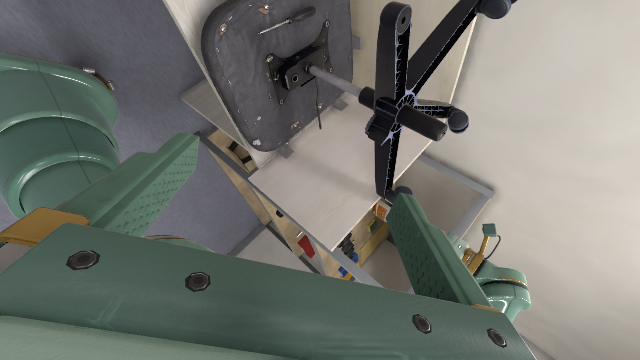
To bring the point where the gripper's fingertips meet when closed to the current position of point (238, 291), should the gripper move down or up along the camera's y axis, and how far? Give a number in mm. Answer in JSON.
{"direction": "down", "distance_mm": 22}

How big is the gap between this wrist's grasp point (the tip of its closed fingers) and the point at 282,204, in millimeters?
879

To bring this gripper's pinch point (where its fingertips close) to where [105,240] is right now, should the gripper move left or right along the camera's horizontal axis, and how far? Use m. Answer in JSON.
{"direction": "left", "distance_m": 0.033}

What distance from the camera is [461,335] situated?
0.064m

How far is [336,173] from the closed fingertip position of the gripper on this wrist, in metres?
0.910

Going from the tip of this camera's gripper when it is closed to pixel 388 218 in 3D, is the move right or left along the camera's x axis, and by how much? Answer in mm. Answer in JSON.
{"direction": "right", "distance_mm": 50}

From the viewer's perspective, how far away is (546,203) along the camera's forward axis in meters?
1.046

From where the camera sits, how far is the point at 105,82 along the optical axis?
3.713ft

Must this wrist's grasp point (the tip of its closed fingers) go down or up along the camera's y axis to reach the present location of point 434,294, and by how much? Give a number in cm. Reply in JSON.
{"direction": "down", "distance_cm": 4.4}

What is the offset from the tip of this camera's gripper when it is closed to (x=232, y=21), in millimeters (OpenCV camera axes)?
(-209, -398, 536)

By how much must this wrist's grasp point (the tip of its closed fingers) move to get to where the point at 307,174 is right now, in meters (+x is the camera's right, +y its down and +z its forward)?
(-0.039, -0.022, 0.925)

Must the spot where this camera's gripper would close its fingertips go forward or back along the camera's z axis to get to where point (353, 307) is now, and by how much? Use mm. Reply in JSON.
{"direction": "back", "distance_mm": 91}

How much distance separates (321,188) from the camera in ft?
3.381

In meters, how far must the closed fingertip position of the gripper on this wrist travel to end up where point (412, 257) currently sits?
0.069

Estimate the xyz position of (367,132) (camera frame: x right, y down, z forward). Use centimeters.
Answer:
(13.4, -13.4, 77.3)

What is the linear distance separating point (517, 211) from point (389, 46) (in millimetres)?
1053

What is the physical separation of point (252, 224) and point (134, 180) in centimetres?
262.6

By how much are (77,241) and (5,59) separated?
1.239 metres

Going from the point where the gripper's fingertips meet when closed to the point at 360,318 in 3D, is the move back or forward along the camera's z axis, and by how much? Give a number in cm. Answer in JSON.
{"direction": "back", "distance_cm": 9.3}

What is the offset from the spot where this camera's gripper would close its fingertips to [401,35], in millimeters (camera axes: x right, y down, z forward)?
(162, -270, 360)
